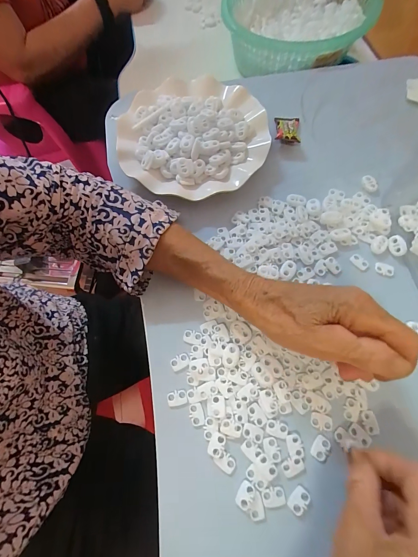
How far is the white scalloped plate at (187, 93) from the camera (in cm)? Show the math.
Opposite edges: (116, 139), (271, 139)
Real span ≈ 19.7 cm
Span in the image = 271 − 116 = 155 px
Focal length ≈ 270 px
Depth = focal length × real span ÷ span in the image = 270 × 19.7 ÷ 155 = 34.3 cm
